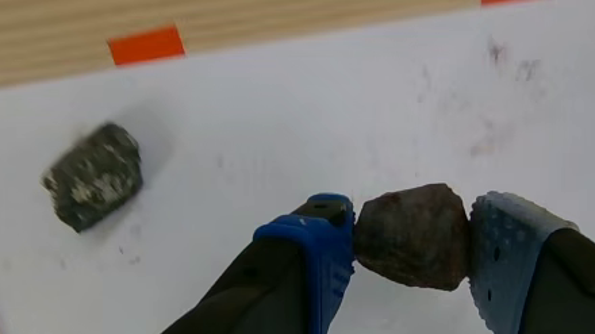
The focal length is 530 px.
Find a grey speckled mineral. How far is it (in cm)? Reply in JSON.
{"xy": [92, 173], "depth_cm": 13.6}
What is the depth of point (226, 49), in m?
0.147
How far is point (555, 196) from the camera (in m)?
0.155
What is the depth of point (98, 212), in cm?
14.0
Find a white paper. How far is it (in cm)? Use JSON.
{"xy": [579, 130], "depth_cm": 15.1}
